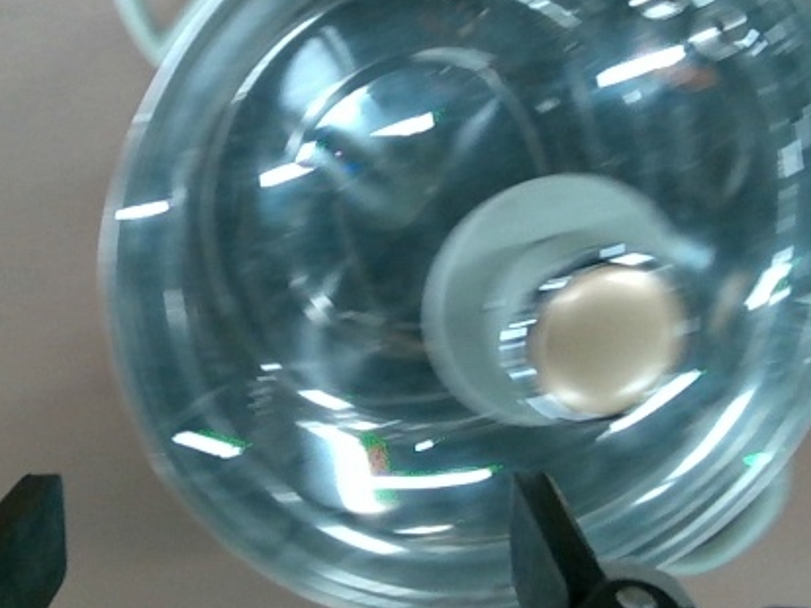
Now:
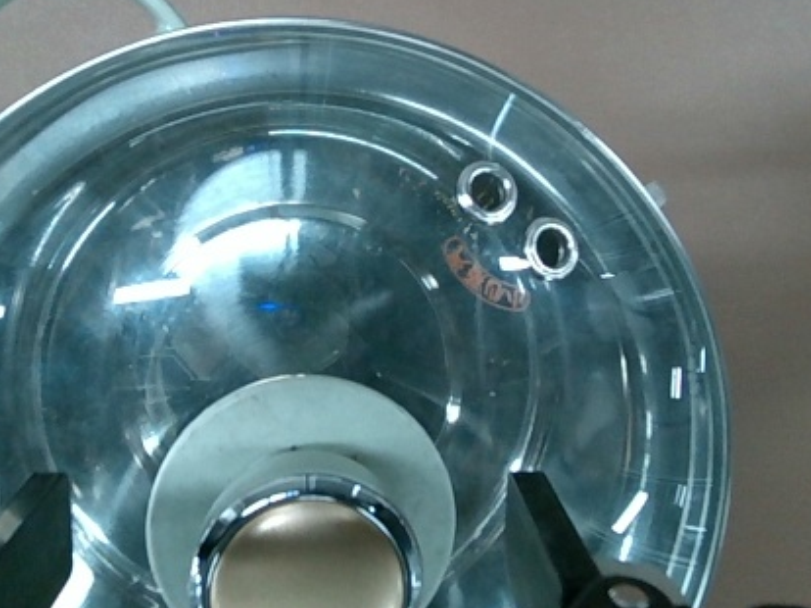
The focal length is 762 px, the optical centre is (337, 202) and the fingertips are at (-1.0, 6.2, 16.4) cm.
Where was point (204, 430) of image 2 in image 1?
[470, 243]
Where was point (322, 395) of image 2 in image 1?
[559, 188]
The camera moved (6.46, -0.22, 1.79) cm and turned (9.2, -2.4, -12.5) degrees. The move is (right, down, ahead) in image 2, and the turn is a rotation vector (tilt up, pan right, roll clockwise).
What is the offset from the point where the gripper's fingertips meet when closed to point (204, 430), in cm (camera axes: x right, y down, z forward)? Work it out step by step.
In image 1: (470, 243)
Lens distortion: small
With the camera's turn undone = (470, 243) rotated by (-9.2, 2.4, 12.5) degrees = (481, 400)
Parallax in x = 481 − 204 = 277 px
Pixels from centre = 481 − 337 = 144 px
Depth = (focal length × move right − pixels from centre × move ahead) ÷ parallax = (762 × 6.46 − 144 × 1.79) ÷ 277 = (4922.52 − 257.76) ÷ 277 = 4664.76 ÷ 277 = 16.8 cm
Right of the camera = (x − centre x) × depth ÷ focal length = (204 − 337) × 16.8 ÷ 762 = -2.9 cm
Down from the camera = (y − centre y) × depth ÷ focal length = (430 − 202) × 16.8 ÷ 762 = 5.0 cm
From the fingertips = (right, down, depth) − fingertips = (-2.9, 5.0, 16.8) − (-1.0, 6.2, 16.4) = (-1.9, -1.2, 0.4) cm
Between the fingers? maybe
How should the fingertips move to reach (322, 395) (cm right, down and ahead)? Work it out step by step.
In image 1: (559, 188)
Lens distortion: small
With the camera's turn undone = (559, 188) rotated by (-9.2, 2.4, 12.5) degrees = (582, 364)
Parallax in x = 582 − 322 = 260 px
Pixels from centre = 582 − 337 = 245 px
Depth = (focal length × move right − pixels from centre × move ahead) ÷ parallax = (762 × 6.46 − 245 × 1.79) ÷ 260 = (4922.52 − 438.55) ÷ 260 = 4483.97 ÷ 260 = 17.2 cm
Right of the camera = (x − centre x) × depth ÷ focal length = (322 − 337) × 17.2 ÷ 762 = -0.3 cm
Down from the camera = (y − centre y) × depth ÷ focal length = (395 − 202) × 17.2 ÷ 762 = 4.4 cm
From the fingertips = (right, down, depth) − fingertips = (-0.3, 4.4, 17.2) − (-1.0, 6.2, 16.4) = (0.7, -1.8, 0.8) cm
Between the fingers? maybe
